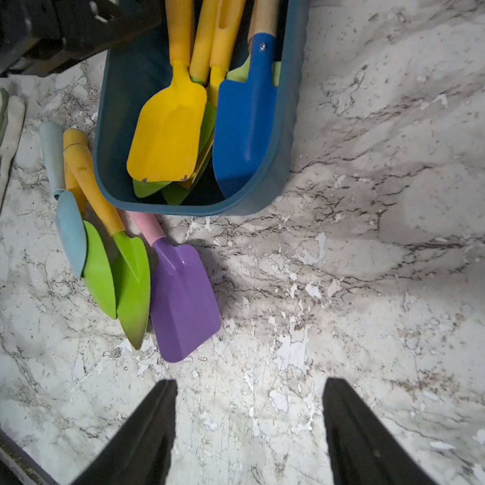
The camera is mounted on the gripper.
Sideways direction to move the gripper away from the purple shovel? right
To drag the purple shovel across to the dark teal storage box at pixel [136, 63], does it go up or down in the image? up
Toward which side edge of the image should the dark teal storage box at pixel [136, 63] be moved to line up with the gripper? right
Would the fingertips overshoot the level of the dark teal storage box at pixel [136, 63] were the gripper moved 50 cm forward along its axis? yep
